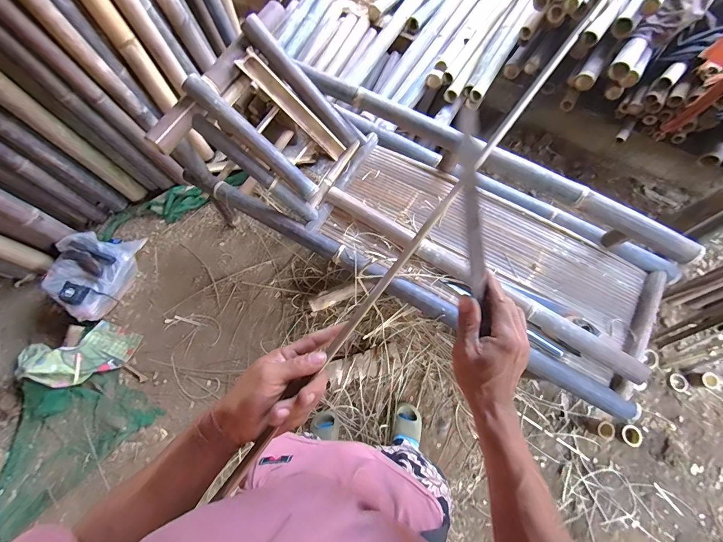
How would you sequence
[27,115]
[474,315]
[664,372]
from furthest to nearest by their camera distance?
1. [664,372]
2. [27,115]
3. [474,315]

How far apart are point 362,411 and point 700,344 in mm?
1295

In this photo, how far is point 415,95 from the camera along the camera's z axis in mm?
1455

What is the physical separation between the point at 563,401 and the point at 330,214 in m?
1.147

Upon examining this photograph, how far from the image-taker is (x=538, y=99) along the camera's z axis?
5.052 ft

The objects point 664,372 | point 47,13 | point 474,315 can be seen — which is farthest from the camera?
point 664,372

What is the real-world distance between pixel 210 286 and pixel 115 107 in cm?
77.0

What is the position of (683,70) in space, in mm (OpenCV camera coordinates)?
(1166, -725, 1241)

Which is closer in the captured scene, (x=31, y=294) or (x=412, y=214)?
(x=412, y=214)

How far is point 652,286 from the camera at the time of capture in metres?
1.136

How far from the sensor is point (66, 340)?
131.5 cm

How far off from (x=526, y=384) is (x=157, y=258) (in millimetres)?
1631

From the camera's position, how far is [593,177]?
5.391ft

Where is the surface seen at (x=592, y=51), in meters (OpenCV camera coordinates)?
(0.908, -0.866, 1.349)

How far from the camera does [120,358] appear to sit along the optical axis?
4.411 feet

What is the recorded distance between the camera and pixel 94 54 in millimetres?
1163

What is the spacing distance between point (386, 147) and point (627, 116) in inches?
40.53

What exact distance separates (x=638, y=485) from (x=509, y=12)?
2040mm

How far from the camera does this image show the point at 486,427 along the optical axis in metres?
0.344

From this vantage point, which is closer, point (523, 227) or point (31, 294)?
point (523, 227)

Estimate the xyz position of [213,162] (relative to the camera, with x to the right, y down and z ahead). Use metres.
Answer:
(-0.737, -0.538, 1.699)

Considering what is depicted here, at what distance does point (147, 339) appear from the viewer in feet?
4.524

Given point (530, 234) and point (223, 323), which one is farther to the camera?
point (223, 323)
